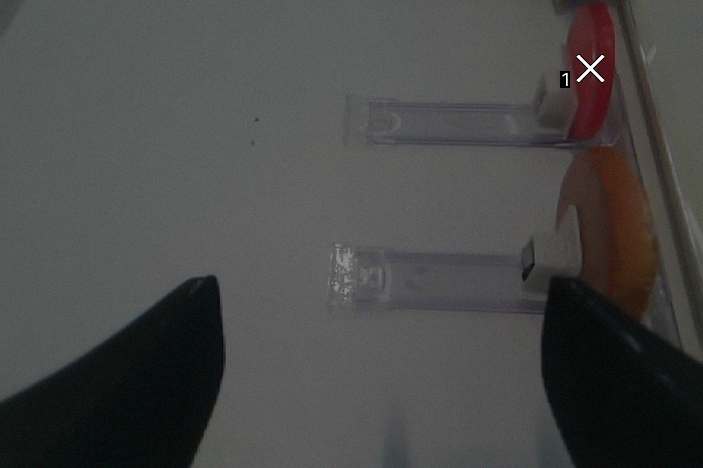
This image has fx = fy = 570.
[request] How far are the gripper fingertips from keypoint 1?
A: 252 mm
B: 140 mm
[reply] A
